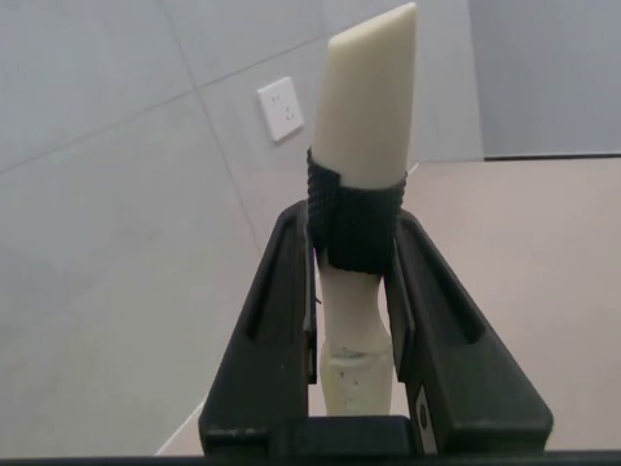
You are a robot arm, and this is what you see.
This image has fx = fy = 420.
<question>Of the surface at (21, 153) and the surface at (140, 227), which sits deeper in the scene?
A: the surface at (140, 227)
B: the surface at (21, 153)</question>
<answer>A</answer>
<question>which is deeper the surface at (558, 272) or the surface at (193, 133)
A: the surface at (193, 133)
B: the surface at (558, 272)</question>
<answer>B</answer>
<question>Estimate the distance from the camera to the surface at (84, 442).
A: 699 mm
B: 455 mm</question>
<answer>B</answer>
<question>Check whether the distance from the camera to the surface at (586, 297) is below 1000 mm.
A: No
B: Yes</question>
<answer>B</answer>
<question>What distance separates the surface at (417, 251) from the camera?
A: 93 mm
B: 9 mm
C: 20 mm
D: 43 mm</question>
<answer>A</answer>
